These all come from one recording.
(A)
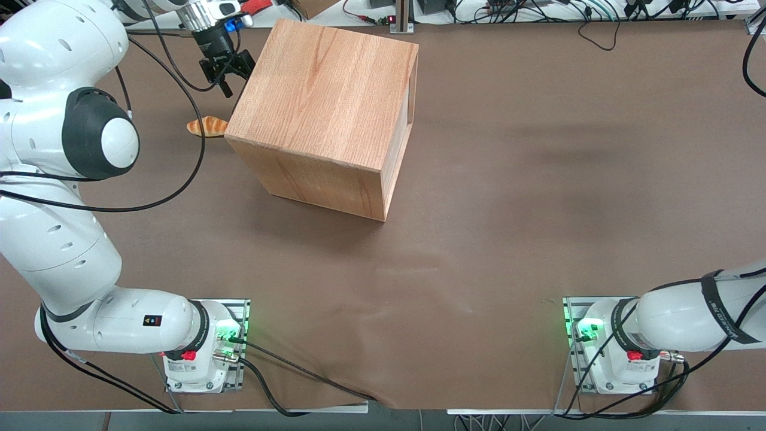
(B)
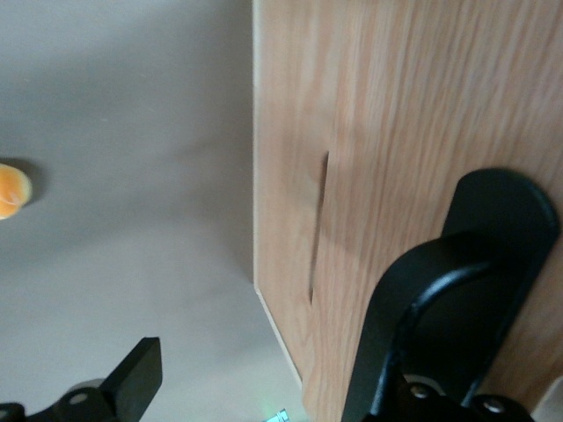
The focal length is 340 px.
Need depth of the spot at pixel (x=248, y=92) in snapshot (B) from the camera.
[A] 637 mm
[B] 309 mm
[B] 309 mm
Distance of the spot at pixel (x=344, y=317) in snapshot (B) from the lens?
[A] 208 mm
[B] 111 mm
[A] 208 mm
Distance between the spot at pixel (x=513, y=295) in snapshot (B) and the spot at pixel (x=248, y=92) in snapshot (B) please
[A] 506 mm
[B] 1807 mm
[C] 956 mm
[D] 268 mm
[D] 268 mm
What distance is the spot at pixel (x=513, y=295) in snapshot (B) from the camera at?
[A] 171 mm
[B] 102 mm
[B] 102 mm
